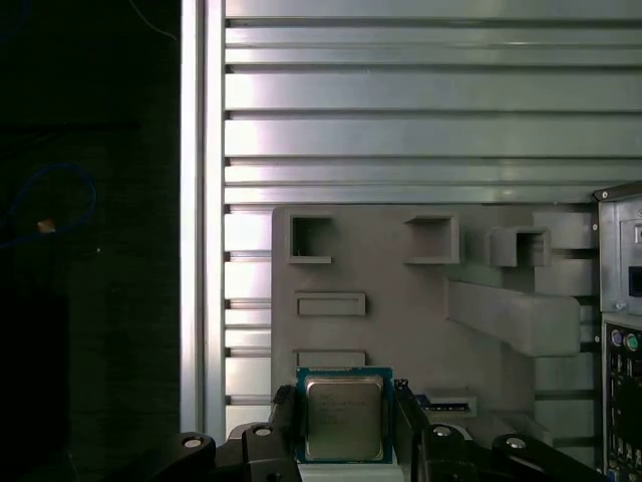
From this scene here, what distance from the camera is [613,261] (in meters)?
0.32

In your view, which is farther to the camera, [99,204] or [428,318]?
[99,204]

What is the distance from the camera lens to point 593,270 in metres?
0.34

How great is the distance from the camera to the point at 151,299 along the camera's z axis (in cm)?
118.6

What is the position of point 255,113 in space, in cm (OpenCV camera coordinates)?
(-5.6, -11.3, 33.8)

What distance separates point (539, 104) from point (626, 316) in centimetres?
18.7

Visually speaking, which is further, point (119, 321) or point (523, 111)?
point (119, 321)

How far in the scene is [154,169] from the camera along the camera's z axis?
1.20 meters

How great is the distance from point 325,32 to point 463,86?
5.03 inches

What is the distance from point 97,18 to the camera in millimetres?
1205

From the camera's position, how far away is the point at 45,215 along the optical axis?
1187mm

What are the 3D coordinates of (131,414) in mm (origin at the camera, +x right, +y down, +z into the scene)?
(-564, 500, 1169)

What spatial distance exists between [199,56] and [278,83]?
7.2 cm

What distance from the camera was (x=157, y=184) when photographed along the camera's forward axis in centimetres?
119.7

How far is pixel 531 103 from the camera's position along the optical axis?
1.113ft

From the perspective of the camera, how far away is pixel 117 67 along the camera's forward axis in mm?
1201

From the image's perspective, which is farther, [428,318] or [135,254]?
[135,254]

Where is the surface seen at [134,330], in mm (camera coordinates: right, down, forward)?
(-558, 254, 1180)

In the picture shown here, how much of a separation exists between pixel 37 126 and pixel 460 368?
4.277ft

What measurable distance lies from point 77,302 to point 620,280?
4.288 feet

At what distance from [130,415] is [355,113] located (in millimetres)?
1194
